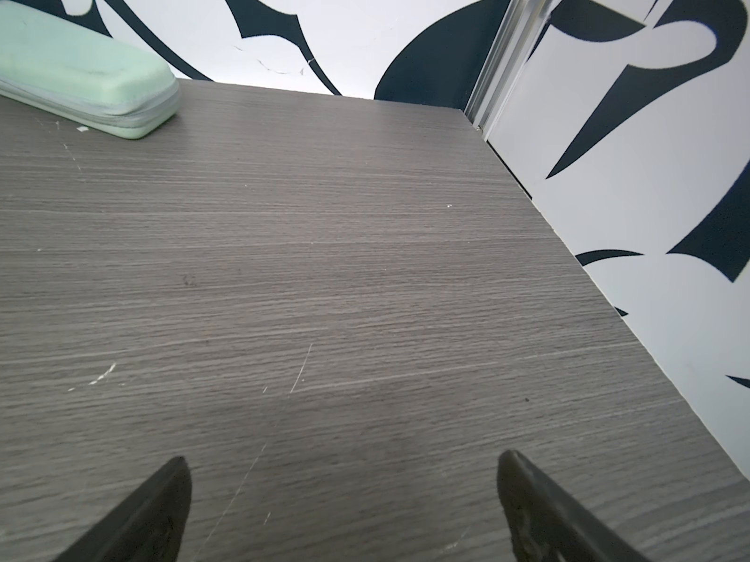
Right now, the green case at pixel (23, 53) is 35.6 centimeters from the gripper tips.
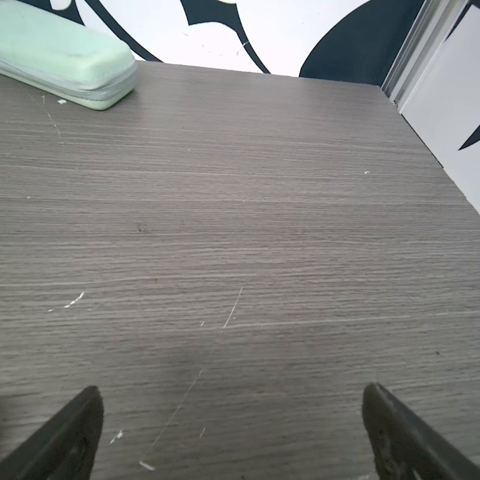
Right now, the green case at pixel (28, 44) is 33.5 centimeters from the gripper tips.
